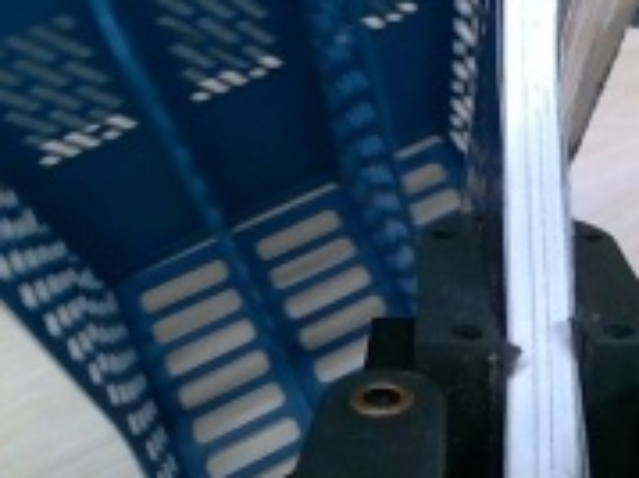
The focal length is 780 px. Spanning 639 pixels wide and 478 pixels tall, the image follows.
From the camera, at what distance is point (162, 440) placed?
1.532ft

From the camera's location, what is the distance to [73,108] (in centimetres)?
40.5

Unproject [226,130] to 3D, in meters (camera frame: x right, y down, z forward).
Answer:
(-0.051, -0.063, 0.464)

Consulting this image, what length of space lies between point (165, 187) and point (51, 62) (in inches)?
4.91

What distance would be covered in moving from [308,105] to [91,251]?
163 mm

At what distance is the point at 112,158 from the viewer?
44.5 centimetres

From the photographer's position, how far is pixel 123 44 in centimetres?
28.8

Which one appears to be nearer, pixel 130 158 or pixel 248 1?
pixel 248 1

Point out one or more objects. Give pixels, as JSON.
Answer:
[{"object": "blue rack", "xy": [133, 119]}]

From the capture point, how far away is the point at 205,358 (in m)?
0.51

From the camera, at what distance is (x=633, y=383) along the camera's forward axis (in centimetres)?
7.6

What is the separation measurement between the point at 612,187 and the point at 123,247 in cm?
33.1

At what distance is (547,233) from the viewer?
86mm

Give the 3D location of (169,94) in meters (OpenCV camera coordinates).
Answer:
(-0.076, -0.076, 0.423)

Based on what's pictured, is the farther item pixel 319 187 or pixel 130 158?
pixel 319 187

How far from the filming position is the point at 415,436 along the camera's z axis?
6.8 cm

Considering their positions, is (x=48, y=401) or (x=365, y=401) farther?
(x=48, y=401)

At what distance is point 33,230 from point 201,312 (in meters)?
0.14
